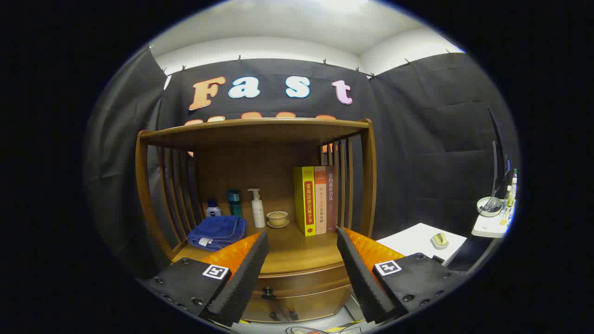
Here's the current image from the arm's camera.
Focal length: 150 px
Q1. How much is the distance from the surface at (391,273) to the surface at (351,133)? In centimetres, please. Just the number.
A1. 39.9

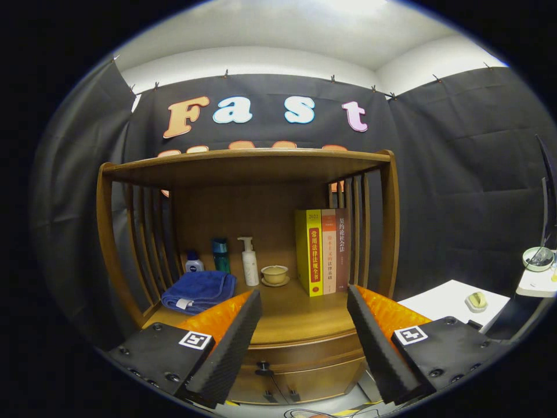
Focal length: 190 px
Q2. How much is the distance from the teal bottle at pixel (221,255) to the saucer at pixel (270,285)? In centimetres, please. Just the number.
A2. 20.0

